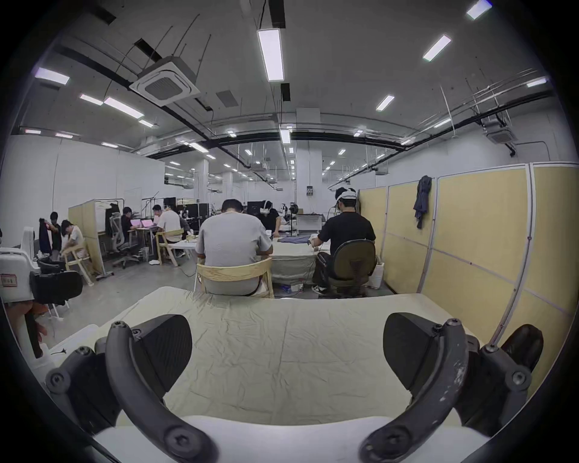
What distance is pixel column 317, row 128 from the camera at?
Around 5.74 m

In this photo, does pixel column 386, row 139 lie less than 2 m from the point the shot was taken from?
Nope

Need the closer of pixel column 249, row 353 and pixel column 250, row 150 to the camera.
Pixel column 249, row 353

